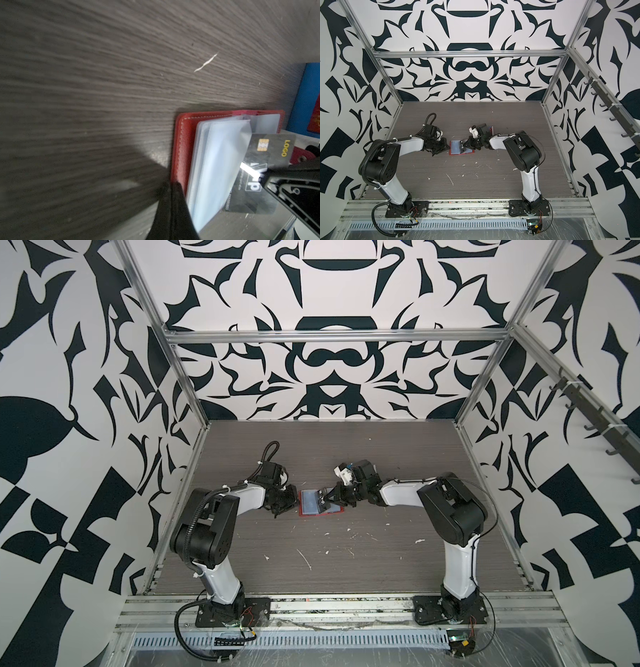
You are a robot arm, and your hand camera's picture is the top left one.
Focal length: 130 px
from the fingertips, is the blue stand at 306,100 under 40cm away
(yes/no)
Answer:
Yes
